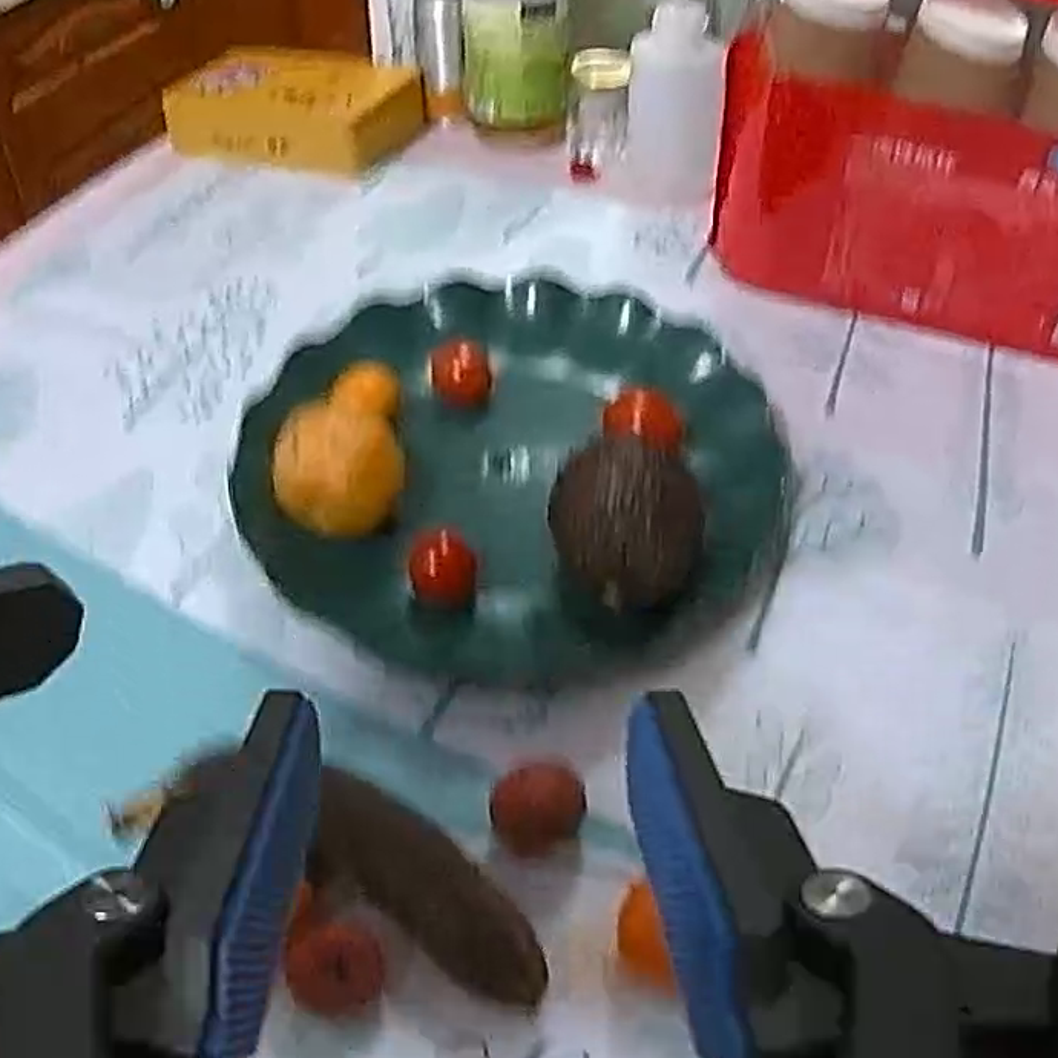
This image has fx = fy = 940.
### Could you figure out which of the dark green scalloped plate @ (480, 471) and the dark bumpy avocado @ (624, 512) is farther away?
the dark green scalloped plate

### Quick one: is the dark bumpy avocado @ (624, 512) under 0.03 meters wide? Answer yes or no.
no

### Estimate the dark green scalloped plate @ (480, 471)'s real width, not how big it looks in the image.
roughly 0.24 meters

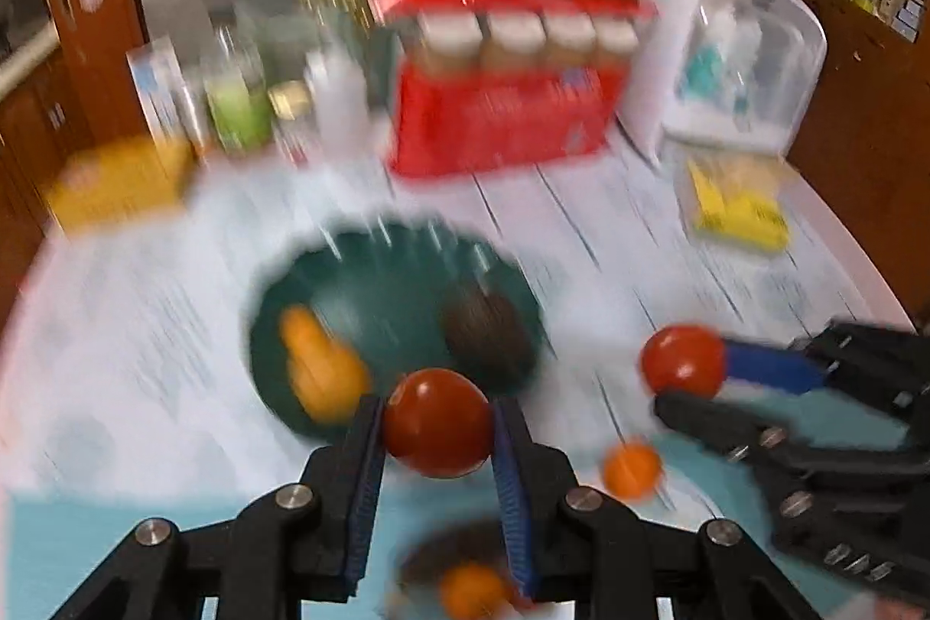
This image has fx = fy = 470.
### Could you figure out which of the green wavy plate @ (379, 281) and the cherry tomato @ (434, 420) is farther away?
the green wavy plate

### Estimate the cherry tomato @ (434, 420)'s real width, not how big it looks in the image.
roughly 0.03 meters

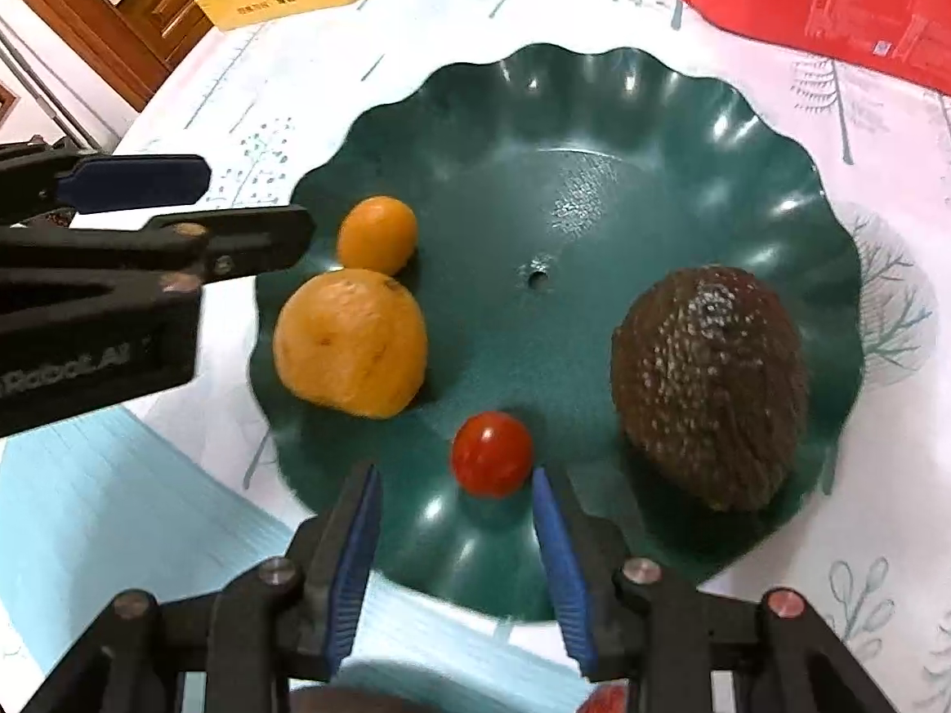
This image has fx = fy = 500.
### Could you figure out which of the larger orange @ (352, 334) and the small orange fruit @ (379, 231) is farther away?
the small orange fruit

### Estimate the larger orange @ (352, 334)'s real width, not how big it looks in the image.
roughly 0.05 meters

